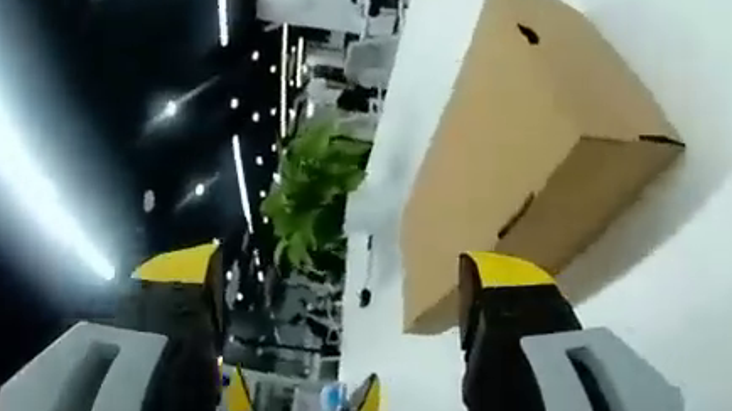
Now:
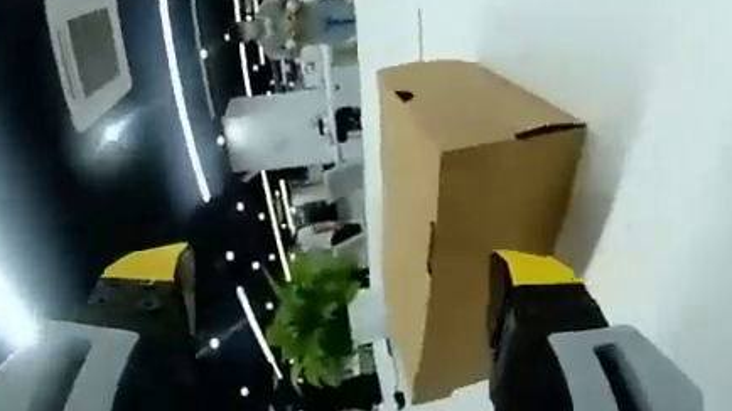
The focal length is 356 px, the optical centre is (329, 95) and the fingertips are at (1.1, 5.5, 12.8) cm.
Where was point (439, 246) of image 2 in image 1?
[526, 217]
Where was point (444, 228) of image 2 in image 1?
[540, 201]
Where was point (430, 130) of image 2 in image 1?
[562, 98]
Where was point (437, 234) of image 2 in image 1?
[531, 206]
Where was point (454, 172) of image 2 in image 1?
[577, 155]
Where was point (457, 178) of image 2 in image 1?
[577, 161]
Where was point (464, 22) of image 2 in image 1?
out of view
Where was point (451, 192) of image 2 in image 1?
[564, 172]
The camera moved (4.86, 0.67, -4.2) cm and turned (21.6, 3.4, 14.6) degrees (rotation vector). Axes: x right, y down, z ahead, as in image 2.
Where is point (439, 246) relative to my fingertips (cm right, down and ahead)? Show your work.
Match in image 1: (526, 217)
Lens distortion: too large to triangulate
Depth ~ 17.1 cm
Right of the camera ~ 5.9 cm
Down from the camera ~ 8.1 cm
Offset = (right, down, depth) - fingertips = (5.9, 8.1, 17.1) - (1.1, 5.5, 12.8) = (4.8, 2.6, 4.3) cm
Is that point where the fingertips would close? no
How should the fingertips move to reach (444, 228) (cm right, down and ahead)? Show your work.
Match in image 1: (540, 201)
Lens distortion: too large to triangulate
Depth ~ 16.8 cm
Right of the camera ~ 5.9 cm
Down from the camera ~ 6.9 cm
Offset = (right, down, depth) - fingertips = (5.9, 6.9, 16.8) - (1.1, 5.5, 12.8) = (4.8, 1.4, 4.0) cm
Is that point where the fingertips would close? no
